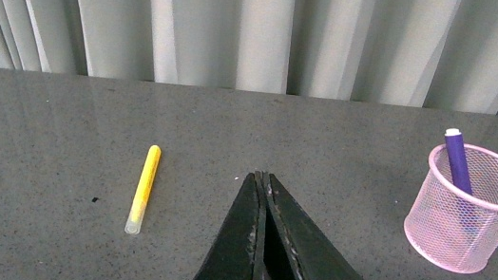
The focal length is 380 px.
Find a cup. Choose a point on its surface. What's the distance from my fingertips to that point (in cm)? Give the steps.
Where the fingertips would meet: pixel (253, 187), depth ~ 10.2 cm
Cup: pixel (465, 209), depth ~ 33.2 cm
Forward = object depth - fingertip depth = 33.2 - 10.2 = 23.0 cm
Right of the fingertips ~ 20.7 cm
Down from the fingertips ~ 6.8 cm
Distance = sqrt(forward**2 + right**2 + down**2) = sqrt(23.0**2 + 20.7**2 + 6.8**2) = 31.7 cm
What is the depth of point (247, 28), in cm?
60.5
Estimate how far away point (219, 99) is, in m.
0.63
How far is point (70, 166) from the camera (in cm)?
47.3
